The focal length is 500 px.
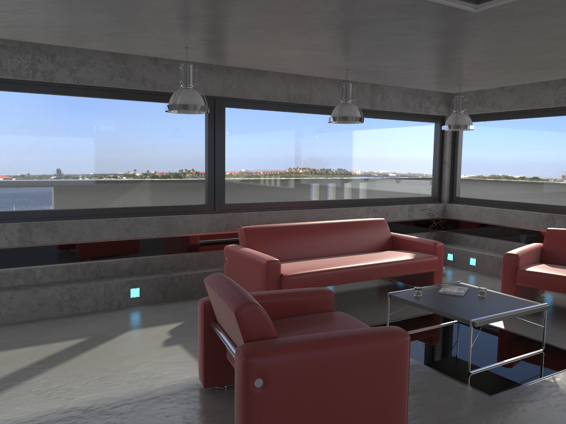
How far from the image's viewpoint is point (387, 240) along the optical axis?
6807 mm

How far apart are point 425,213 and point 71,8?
6494mm

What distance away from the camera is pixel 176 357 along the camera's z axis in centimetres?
419

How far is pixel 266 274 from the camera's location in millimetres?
4998

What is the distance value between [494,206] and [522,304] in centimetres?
382

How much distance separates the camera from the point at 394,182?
8.17 m

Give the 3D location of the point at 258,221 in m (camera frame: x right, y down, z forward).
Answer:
(-0.33, 0.13, 6.74)

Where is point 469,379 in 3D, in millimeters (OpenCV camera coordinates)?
(1436, 1293, 3847)

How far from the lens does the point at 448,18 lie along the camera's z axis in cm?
342

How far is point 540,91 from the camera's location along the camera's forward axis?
23.2ft

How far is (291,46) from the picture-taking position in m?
4.32

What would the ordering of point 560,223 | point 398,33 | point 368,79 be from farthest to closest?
point 560,223, point 368,79, point 398,33

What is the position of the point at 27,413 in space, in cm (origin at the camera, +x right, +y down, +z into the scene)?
(-166, 131, 324)

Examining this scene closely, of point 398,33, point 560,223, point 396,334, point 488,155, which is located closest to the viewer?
point 396,334

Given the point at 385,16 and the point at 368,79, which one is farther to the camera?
the point at 368,79

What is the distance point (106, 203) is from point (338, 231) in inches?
113

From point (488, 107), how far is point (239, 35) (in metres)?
5.25

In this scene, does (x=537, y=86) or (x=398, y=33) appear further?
(x=537, y=86)

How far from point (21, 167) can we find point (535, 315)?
5828 mm

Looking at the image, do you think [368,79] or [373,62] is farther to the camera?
[368,79]

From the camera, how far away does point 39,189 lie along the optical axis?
5447 millimetres

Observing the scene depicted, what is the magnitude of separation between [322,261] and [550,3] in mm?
3468

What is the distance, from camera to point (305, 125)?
7.16m
